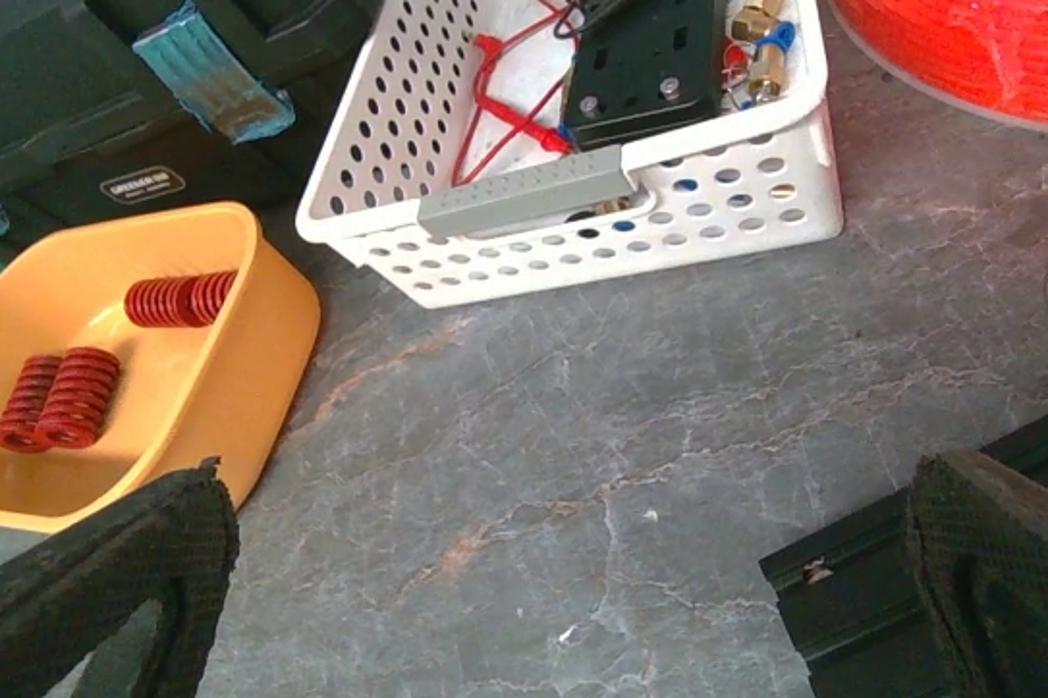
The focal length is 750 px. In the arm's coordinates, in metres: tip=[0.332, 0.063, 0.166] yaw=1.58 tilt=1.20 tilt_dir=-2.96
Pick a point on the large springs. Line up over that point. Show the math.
Large springs: pixel (56, 402)
Spot straight below the gripper: (797, 694)
Gap right in the picture ≈ -0.363 m
Gap up in the picture ≈ 0.155 m
Picture right, in the arm's axes = (cos(yaw), sin(yaw)) = (cos(1.58), sin(1.58)) = (-0.009, 1.000)
Picture up, in the arm's axes = (-sin(yaw), cos(yaw)) = (-1.000, -0.009)
Move = gap right * picture right + gap up * picture up = -0.363 * (-0.009, 1.000) + 0.155 * (-1.000, -0.009) = (-0.152, -0.364) m
New position = tip + move = (0.332, 0.063) + (-0.152, -0.364) = (0.180, -0.301) m
Distance to move = sqrt((-0.152)^2 + (-0.364)^2) = 0.394 m
Lined up before the move (within 0.02 m)? 0.394 >= 0.02, so no
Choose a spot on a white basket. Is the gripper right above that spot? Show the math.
White basket: pixel (587, 236)
Spot straight below the gripper: (797, 694)
Gap right in the picture ≈ -0.042 m
Gap up in the picture ≈ 0.150 m
Picture right, in the arm's axes = (cos(yaw), sin(yaw)) = (cos(1.58), sin(1.58)) = (-0.009, 1.000)
Picture up, in the arm's axes = (-sin(yaw), cos(yaw)) = (-1.000, -0.009)
Move = gap right * picture right + gap up * picture up = -0.042 * (-0.009, 1.000) + 0.150 * (-1.000, -0.009) = (-0.150, -0.043) m
New position = tip + move = (0.332, 0.063) + (-0.150, -0.043) = (0.182, 0.020) m
Distance to move = sqrt((-0.150)^2 + (-0.043)^2) = 0.156 m
Lined up (within 0.02 m)? 0.156 >= 0.02, so no
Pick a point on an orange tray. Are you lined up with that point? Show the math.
Orange tray: pixel (269, 342)
Spot straight below the gripper: (797, 694)
Gap right in the picture ≈ -0.205 m
Gap up in the picture ≈ 0.150 m
Picture right, in the arm's axes = (cos(yaw), sin(yaw)) = (cos(1.58), sin(1.58)) = (-0.009, 1.000)
Picture up, in the arm's axes = (-sin(yaw), cos(yaw)) = (-1.000, -0.009)
Move = gap right * picture right + gap up * picture up = -0.205 * (-0.009, 1.000) + 0.150 * (-1.000, -0.009) = (-0.148, -0.206) m
New position = tip + move = (0.332, 0.063) + (-0.148, -0.206) = (0.184, -0.143) m
Distance to move = sqrt((-0.148)^2 + (-0.206)^2) = 0.254 m
Lined up (within 0.02 m)? 0.254 >= 0.02, so no
